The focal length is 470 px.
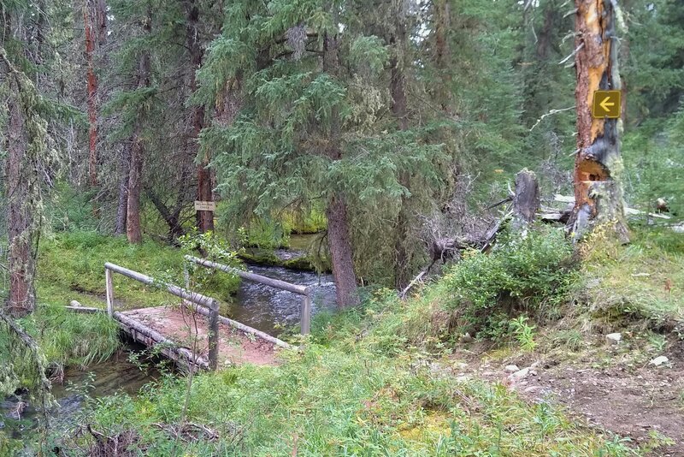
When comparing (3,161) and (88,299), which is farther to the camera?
(88,299)

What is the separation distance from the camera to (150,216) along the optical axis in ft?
48.2

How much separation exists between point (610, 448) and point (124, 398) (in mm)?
4736

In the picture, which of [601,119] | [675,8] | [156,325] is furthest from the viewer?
[675,8]

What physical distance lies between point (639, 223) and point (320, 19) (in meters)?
5.11

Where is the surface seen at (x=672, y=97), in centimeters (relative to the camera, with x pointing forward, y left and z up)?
(2155, -1512, 601)

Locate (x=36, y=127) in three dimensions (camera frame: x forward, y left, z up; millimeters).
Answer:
(3959, 2570, 852)

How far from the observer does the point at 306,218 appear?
9.16m

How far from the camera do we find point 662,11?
729 inches

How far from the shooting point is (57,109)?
5.63 metres

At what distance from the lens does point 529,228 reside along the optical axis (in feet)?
18.2

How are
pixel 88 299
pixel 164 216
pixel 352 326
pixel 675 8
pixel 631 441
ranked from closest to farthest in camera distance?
pixel 631 441 < pixel 352 326 < pixel 88 299 < pixel 164 216 < pixel 675 8

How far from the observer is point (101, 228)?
1432 centimetres

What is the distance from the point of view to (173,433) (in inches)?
161

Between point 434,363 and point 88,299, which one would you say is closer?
point 434,363

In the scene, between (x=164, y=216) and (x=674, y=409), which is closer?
(x=674, y=409)

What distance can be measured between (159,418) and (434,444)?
10.0 ft

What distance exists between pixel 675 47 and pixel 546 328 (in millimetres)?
19191

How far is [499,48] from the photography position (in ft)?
36.5

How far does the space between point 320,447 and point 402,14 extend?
25.0 ft

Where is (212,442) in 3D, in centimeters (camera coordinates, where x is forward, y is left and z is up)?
(376, 103, -171)

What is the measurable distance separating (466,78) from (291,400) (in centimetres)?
724

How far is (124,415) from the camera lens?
15.5 feet
